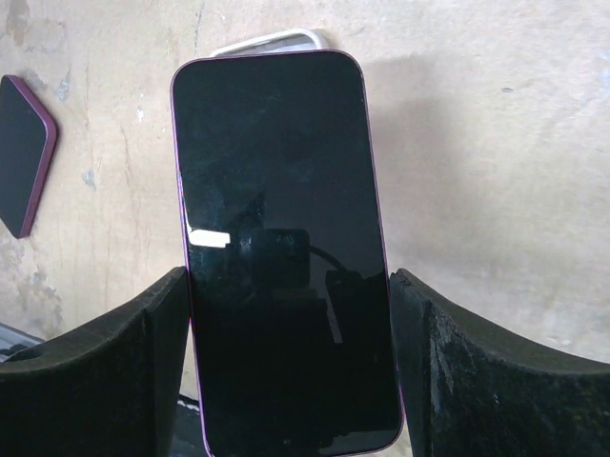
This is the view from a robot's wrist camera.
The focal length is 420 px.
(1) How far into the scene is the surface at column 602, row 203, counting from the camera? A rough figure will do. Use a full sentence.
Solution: The estimated depth of the surface at column 602, row 203 from the camera is 168 millimetres.
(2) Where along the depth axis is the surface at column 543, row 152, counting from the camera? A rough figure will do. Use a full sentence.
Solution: Looking through the camera, the surface at column 543, row 152 is about 173 millimetres away.
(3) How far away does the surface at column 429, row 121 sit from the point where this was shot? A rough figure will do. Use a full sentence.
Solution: The camera is separated from the surface at column 429, row 121 by 192 millimetres.
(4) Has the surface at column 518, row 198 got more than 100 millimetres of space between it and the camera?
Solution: Yes.
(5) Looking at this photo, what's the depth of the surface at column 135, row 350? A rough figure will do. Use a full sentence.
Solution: Seen from the camera, the surface at column 135, row 350 lies at a depth of 92 millimetres.
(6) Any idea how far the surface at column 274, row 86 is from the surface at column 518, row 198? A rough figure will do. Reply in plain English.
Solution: Straight-line distance, the surface at column 274, row 86 to the surface at column 518, row 198: 116 millimetres.
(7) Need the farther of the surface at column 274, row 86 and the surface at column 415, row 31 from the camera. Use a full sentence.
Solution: Of the pair the surface at column 274, row 86 and the surface at column 415, row 31, the one farther out is the surface at column 415, row 31.
